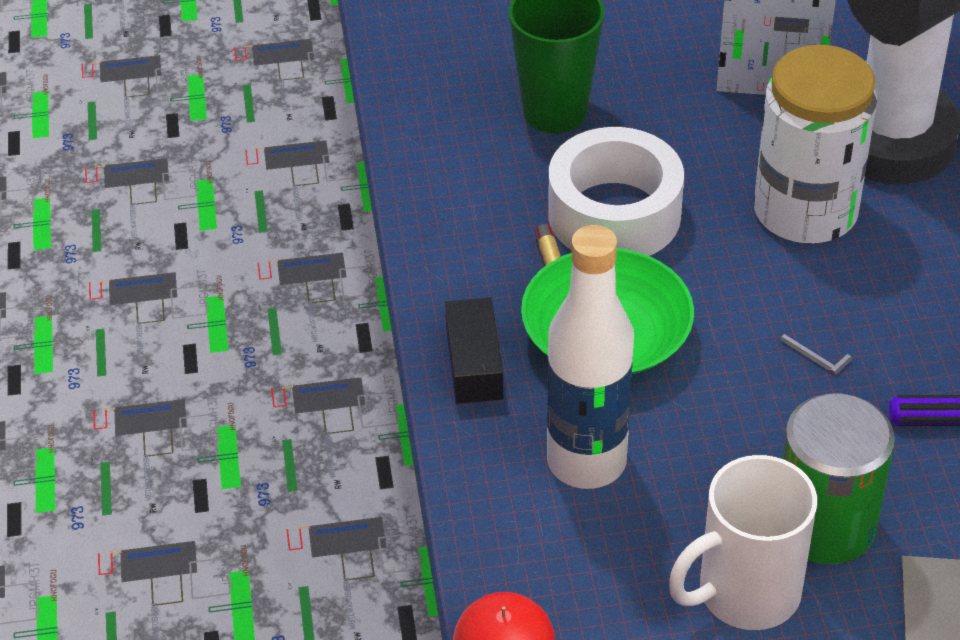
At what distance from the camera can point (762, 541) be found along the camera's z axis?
55.11 inches

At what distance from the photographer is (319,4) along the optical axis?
9.769 ft

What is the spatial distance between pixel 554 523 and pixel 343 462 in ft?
2.97

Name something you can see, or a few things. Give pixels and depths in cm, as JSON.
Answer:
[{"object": "battery", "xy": [547, 243], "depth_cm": 171.5}, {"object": "cup", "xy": [555, 63], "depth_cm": 175.4}]

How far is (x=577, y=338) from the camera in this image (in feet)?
4.77

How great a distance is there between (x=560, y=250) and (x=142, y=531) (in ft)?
2.70

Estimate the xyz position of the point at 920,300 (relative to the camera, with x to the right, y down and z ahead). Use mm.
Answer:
(352, -16, 1685)

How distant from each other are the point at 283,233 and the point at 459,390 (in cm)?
110.1

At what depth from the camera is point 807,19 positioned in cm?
178.5

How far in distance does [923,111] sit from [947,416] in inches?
11.58

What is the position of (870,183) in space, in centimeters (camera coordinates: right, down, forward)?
(32.9, -11.5, 177.6)

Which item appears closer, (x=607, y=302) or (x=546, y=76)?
(x=607, y=302)

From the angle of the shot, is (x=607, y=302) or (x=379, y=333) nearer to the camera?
(x=607, y=302)

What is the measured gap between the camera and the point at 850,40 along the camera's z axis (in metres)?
1.90

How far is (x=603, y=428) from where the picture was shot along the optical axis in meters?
1.51

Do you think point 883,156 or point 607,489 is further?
point 883,156

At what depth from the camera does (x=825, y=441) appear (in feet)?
4.75

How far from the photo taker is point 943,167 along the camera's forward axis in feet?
5.83
